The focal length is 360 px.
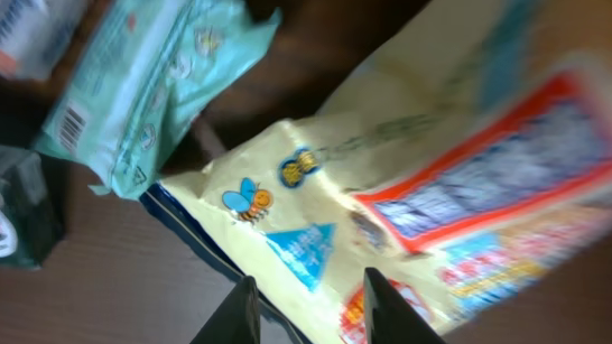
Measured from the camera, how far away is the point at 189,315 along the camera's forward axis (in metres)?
0.209

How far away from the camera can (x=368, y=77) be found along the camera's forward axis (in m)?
0.146

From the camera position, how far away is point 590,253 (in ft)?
0.602

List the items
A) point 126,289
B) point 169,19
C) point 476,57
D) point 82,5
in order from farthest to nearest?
1. point 126,289
2. point 82,5
3. point 169,19
4. point 476,57

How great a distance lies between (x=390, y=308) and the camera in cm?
7.2

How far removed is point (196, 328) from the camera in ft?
0.690

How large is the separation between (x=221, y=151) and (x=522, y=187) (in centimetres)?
13.4

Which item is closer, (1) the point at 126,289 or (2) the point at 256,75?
(2) the point at 256,75

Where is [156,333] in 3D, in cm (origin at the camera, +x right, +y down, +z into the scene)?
(-8.9, 9.6, 21.3)

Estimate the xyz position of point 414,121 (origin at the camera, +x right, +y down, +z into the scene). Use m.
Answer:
(0.038, -0.018, 0.130)

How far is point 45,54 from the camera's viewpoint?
0.166 metres

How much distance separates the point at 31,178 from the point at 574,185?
22.4 centimetres

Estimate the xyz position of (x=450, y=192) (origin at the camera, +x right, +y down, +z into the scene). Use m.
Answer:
(0.051, 0.007, 0.130)

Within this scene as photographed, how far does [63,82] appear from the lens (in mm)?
187

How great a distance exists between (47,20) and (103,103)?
1.82 inches

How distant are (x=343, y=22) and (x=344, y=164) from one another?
0.244ft

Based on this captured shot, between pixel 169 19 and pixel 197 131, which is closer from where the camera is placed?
pixel 169 19

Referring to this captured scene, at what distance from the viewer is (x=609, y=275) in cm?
18.5

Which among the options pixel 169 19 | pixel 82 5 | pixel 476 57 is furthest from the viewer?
pixel 82 5

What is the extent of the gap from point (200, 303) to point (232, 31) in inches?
5.88

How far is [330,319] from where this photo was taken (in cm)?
15.8

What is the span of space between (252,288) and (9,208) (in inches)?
5.62

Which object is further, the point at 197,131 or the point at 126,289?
the point at 126,289
